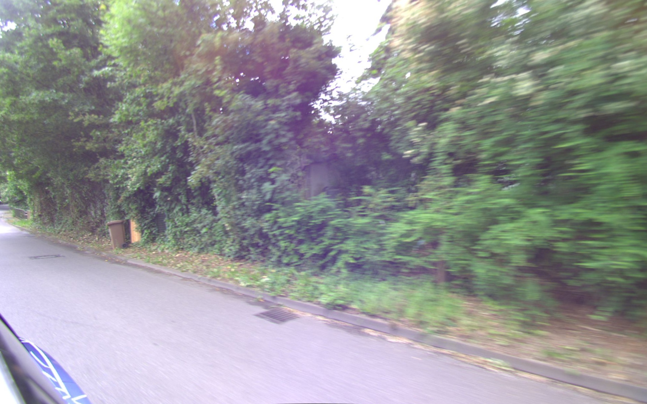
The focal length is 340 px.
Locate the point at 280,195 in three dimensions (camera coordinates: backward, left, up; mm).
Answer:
(-6421, 722, 99)

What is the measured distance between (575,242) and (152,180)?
926 centimetres

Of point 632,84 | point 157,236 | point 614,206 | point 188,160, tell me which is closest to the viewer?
point 632,84

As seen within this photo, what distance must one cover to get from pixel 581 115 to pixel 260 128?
14.1 feet

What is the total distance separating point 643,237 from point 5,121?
13.6 meters

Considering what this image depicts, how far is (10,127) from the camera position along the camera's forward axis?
34.3 feet

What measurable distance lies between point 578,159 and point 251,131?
4.94m

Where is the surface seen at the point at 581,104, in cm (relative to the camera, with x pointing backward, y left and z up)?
(-287, -225, 80)

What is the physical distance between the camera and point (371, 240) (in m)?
5.03

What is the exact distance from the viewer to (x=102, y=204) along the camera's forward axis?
13474 millimetres

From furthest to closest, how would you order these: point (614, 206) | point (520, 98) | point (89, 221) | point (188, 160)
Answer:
point (89, 221) > point (188, 160) > point (520, 98) > point (614, 206)

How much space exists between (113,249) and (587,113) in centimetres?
1174

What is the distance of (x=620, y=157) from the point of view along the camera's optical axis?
107 inches

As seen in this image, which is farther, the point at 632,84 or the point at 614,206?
the point at 614,206

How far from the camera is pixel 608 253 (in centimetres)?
303

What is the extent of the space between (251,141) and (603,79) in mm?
5323

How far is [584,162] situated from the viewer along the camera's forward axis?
3.32 meters

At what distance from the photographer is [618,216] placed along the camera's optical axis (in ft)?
9.20

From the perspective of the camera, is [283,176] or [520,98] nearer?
[520,98]

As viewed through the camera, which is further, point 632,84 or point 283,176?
point 283,176

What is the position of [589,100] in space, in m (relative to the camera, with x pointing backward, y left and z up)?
(-3.03, -2.44, 0.88)

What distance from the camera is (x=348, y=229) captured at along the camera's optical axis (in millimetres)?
5213

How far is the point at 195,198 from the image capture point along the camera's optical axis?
8.87 m
